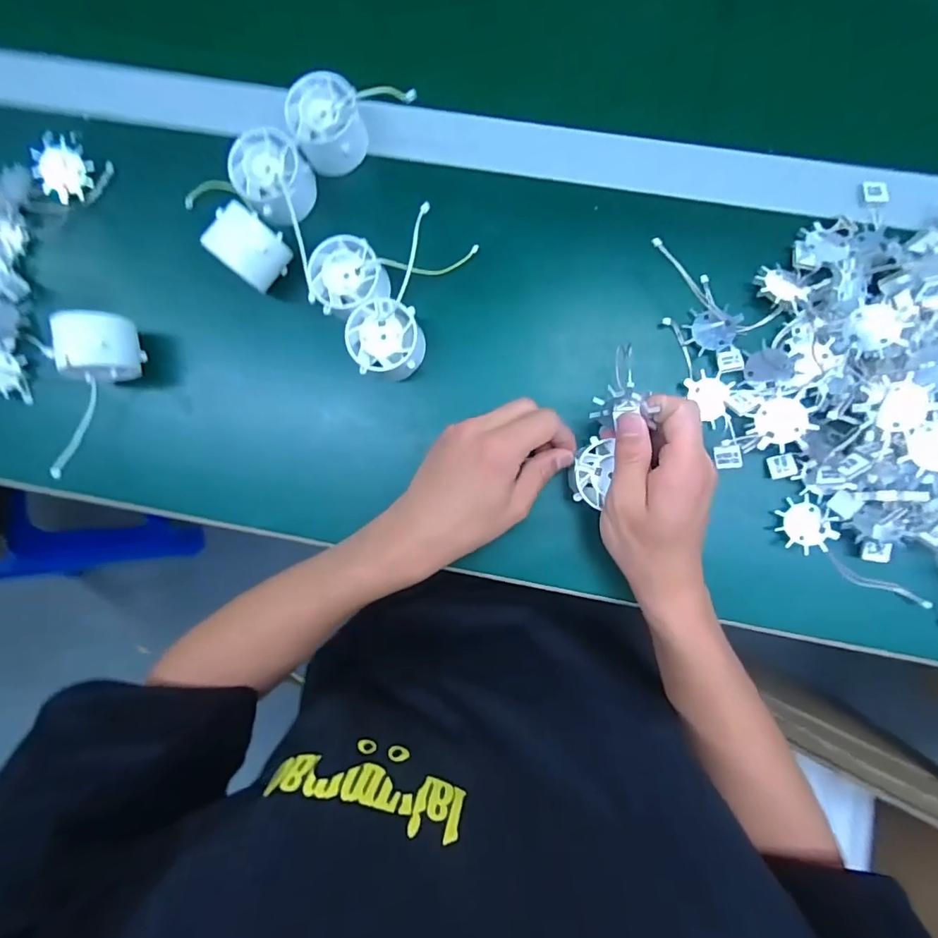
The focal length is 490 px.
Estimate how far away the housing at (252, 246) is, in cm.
35.4
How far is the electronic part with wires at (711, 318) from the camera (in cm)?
35.5
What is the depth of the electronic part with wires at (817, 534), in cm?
34.5
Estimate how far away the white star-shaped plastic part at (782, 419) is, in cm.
32.8
